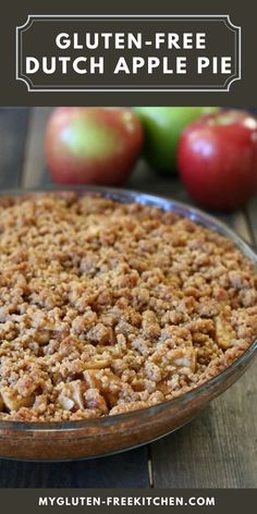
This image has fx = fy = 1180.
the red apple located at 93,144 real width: 7.9 cm.
